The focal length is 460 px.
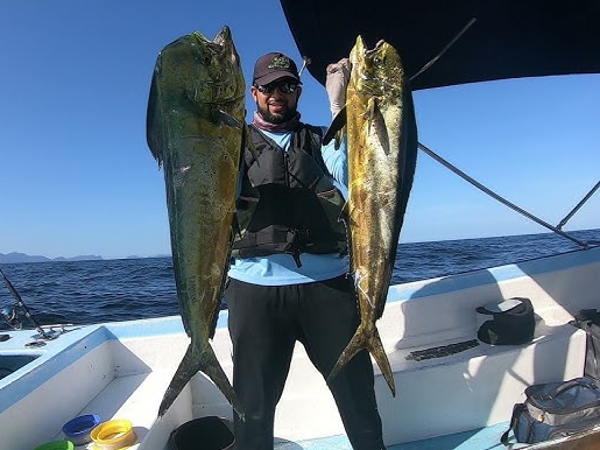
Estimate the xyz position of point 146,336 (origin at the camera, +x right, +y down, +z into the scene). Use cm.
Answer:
(-141, 102, 410)

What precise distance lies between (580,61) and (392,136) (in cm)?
324

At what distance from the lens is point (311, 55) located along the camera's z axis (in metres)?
3.40

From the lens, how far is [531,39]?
3764mm

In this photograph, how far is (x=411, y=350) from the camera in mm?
4271

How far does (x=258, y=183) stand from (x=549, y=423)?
2.61 meters

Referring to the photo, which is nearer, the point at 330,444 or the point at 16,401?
the point at 16,401

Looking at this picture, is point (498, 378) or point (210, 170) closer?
point (210, 170)

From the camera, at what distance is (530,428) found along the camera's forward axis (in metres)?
3.38

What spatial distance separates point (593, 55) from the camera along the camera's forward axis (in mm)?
4156

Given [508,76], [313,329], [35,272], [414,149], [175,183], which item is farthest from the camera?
[35,272]

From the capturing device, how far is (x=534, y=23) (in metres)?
3.58

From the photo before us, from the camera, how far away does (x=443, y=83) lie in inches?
167

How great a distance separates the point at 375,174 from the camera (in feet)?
6.59

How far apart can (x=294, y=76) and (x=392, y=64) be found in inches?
24.3

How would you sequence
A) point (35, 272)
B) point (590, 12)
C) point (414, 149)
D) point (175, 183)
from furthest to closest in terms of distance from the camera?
point (35, 272) → point (590, 12) → point (414, 149) → point (175, 183)

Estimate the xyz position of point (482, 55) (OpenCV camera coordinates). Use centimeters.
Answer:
(148, -138, 387)

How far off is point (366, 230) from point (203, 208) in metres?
0.74

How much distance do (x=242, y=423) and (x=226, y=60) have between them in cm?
195

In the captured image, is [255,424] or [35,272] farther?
[35,272]

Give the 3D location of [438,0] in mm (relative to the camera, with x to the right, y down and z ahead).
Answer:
(937, -1528, 3215)

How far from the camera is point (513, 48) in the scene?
12.6ft

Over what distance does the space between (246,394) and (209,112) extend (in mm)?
1618
